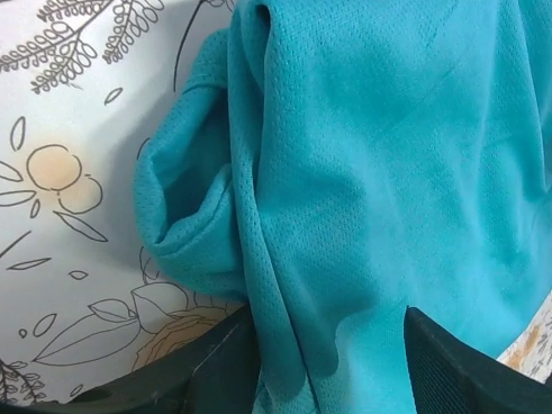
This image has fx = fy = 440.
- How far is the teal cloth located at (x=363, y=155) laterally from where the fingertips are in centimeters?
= 1.0 to the right
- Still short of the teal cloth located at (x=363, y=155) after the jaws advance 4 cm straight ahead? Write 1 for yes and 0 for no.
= 0
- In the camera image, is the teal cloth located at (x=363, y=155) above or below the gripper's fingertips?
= above
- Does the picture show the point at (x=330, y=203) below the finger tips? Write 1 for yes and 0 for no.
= 0
